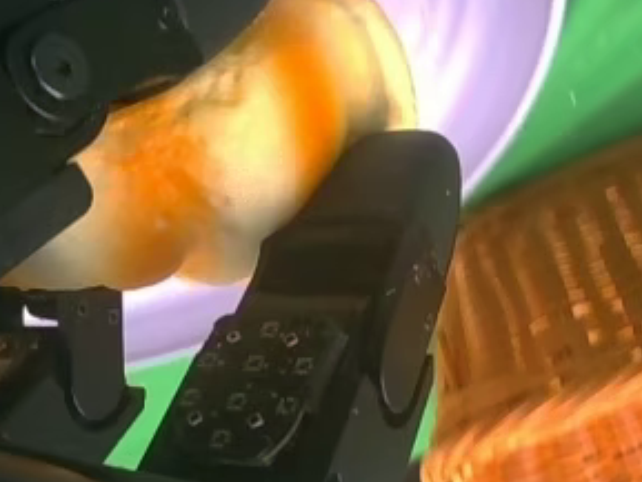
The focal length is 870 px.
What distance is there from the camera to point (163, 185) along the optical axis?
0.118 m

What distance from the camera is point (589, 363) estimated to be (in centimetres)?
23.0

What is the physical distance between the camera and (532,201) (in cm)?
28.2

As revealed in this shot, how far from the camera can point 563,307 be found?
24.9 cm

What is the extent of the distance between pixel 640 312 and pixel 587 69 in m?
0.069

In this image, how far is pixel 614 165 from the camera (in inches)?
11.12

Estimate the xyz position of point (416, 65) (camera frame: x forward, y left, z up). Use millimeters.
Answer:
(214, -23, 42)

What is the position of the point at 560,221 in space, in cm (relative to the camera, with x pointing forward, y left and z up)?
(27.3, -7.5, 0.6)

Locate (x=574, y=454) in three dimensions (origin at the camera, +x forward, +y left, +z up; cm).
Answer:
(38.4, -11.4, -9.6)

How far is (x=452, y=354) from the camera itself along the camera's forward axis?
0.867ft

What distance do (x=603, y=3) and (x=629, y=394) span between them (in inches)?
3.95

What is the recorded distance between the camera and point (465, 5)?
20.1 cm

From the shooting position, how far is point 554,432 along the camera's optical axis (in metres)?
0.227

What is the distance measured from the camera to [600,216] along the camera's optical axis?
0.884 feet
